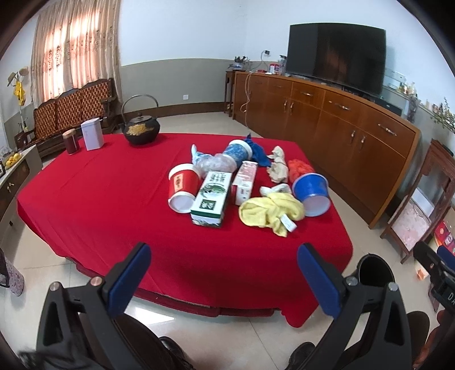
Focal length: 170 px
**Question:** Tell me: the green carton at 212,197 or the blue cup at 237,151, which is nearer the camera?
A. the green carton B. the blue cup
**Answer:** A

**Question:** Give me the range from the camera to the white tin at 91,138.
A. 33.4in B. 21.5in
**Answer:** B

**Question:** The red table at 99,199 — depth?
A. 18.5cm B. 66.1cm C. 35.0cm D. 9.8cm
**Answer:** C

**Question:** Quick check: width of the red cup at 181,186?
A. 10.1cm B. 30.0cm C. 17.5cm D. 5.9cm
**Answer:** D

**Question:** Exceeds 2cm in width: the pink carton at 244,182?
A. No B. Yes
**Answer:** B

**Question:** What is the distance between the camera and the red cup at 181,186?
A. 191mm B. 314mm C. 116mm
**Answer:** B

